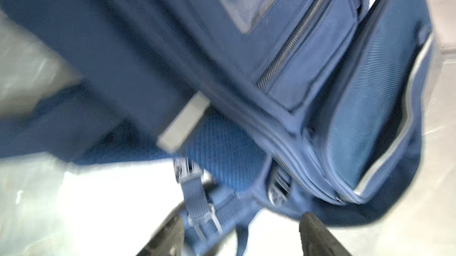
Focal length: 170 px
How far forward, along the gripper's axis, is the bag at (x=309, y=71) from the tips of the jaws? Round it.
0.07m.
How much lateral travel brings the tool tip in line with the bag at (x=309, y=71)? Round it.
0.05m to the right.
In the gripper's frame of reference, is the bag at (x=309, y=71) up or down from the jaws' axis, and how much? Round it.
0.07m up.
